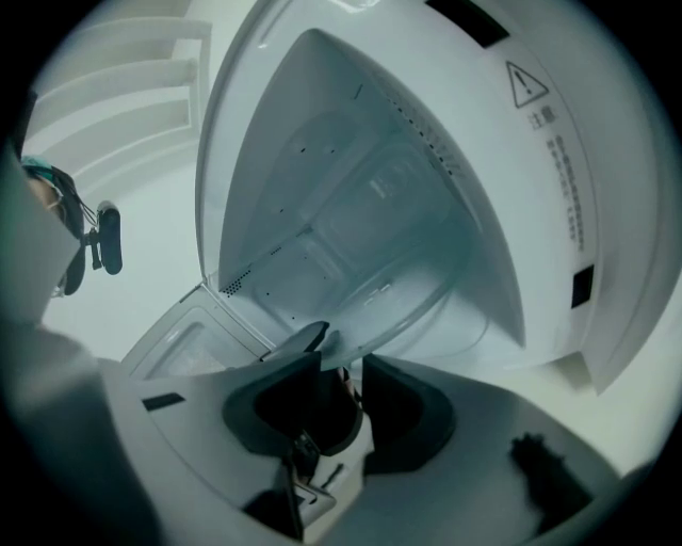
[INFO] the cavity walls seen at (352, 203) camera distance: 0.302 m.
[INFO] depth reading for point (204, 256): 0.151 m.
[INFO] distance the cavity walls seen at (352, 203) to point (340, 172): 0.070 m.
